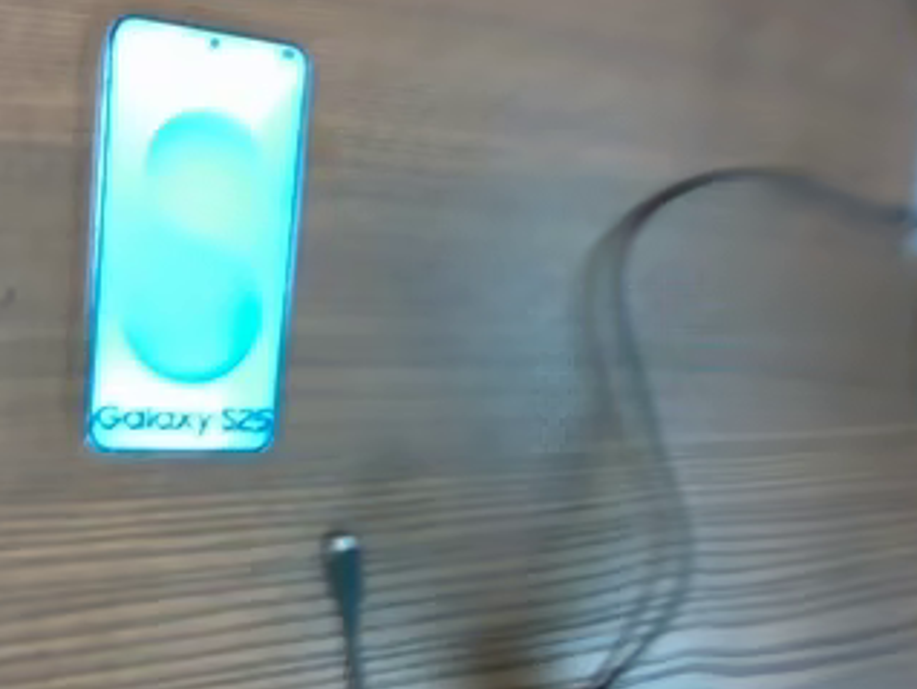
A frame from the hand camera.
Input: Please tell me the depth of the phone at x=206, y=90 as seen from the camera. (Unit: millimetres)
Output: Roughly 317 millimetres from the viewpoint.
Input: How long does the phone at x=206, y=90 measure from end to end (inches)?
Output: 5.8 inches.
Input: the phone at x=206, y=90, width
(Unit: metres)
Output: Just about 0.071 metres.
